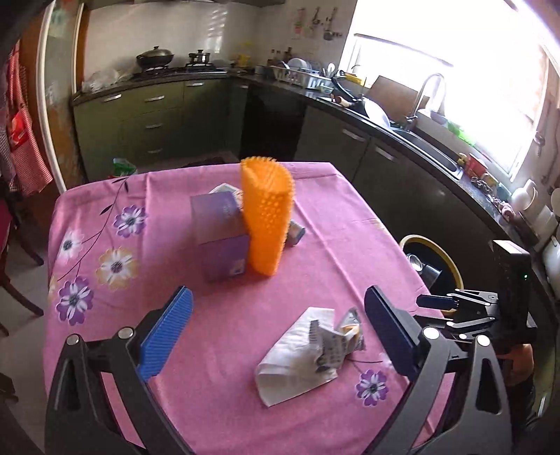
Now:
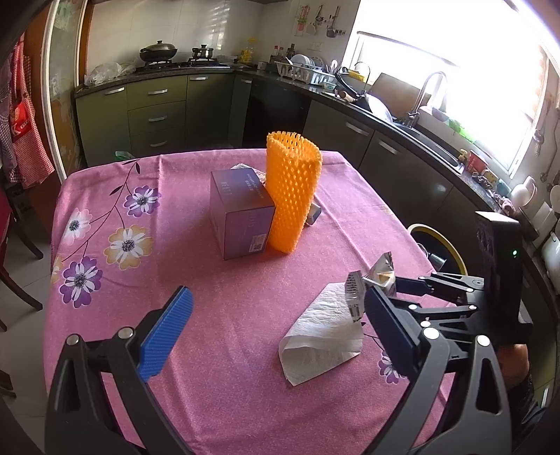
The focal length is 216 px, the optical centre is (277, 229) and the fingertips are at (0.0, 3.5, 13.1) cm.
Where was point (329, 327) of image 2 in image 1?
[304, 356]
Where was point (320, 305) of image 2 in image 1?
[297, 331]
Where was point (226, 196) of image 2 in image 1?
[202, 225]
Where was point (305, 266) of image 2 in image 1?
[286, 289]
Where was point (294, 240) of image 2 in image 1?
[273, 264]
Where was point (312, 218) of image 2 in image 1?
[295, 239]
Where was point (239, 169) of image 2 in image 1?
[218, 194]
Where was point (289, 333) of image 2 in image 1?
[265, 359]
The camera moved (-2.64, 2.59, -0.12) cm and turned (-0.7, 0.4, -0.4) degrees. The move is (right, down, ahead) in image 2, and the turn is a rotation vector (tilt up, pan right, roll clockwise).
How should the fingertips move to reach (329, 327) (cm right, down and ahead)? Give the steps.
Same point in image 1: (304, 356)
Lens distortion: large, but it mostly cancels out here
With the camera's turn undone = (304, 356) rotated by (0.7, -0.4, 0.4) degrees = (301, 353)
Parallax in x = 301 − 329 = -28 px
Pixels from centre = 301 − 277 = 24 px
Depth = (focal length × move right − pixels from centre × move ahead) ÷ parallax = (216 × (-2.64) − 24 × (-0.12)) ÷ (-28) = (-570.24 − (-2.88)) ÷ (-28) = -567.36 ÷ (-28) = 20.3 cm
Right of the camera ≈ 5.4 cm
Down from the camera ≈ 10.2 cm
From the fingertips = (right, down, depth) − fingertips = (5.4, 10.2, 20.3) − (0.0, 3.5, 13.1) = (5.4, 6.7, 7.2) cm
Between the fingers? no
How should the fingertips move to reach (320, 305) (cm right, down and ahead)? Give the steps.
Same point in image 1: (297, 331)
Lens distortion: small
With the camera's turn undone = (297, 331) rotated by (0.7, -0.4, 0.4) degrees = (295, 328)
Parallax in x = 295 − 320 = -25 px
Pixels from centre = 295 − 277 = 18 px
Depth = (focal length × move right − pixels from centre × move ahead) ÷ parallax = (216 × (-2.64) − 18 × (-0.12)) ÷ (-25) = (-570.24 − (-2.16)) ÷ (-25) = -568.08 ÷ (-25) = 22.7 cm
Right of the camera ≈ 4.8 cm
Down from the camera ≈ 8.4 cm
From the fingertips = (right, down, depth) − fingertips = (4.8, 8.4, 22.7) − (0.0, 3.5, 13.1) = (4.8, 4.9, 9.6) cm
Between the fingers? no
